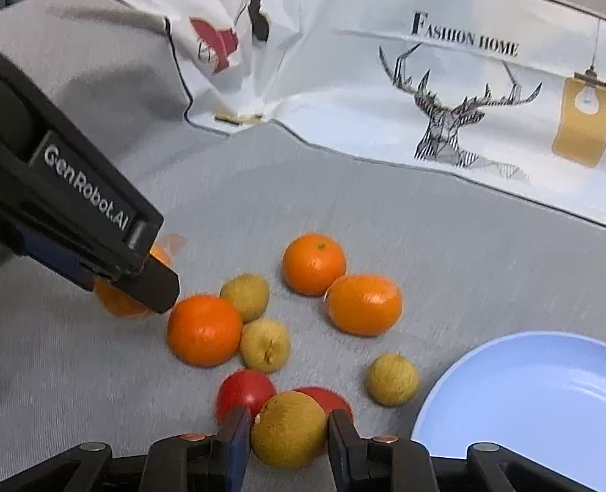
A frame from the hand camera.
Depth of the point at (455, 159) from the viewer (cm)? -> around 46.8 centimetres
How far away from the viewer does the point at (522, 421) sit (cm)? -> around 21.0 centimetres
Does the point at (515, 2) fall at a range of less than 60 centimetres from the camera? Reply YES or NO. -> YES
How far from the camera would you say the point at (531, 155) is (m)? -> around 0.469 metres
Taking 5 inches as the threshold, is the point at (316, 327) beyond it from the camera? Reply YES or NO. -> YES
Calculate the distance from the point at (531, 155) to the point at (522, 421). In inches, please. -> around 14.0 inches
